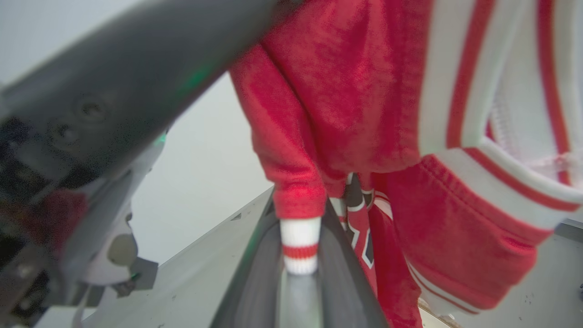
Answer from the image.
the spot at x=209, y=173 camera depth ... 70.4 centimetres.
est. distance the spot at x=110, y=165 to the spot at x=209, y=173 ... 68.2 centimetres.
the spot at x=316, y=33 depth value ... 6.0 centimetres.
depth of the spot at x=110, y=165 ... 5.6 centimetres.
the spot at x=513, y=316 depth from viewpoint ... 46.6 centimetres.
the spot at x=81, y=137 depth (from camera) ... 5.2 centimetres.
